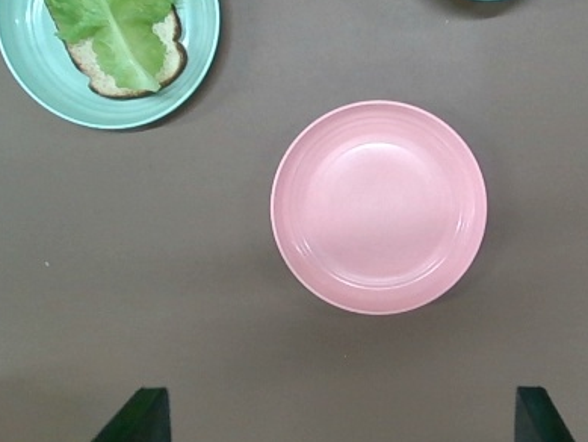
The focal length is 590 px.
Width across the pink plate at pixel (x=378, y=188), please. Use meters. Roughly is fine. Best guess: 0.20 m.
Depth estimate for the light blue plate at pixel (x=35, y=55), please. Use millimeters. Roughly 528 mm from the viewpoint.
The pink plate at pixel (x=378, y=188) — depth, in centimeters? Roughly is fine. 56 cm, roughly.
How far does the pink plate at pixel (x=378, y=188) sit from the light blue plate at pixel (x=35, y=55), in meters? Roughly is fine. Looks like 0.34 m.
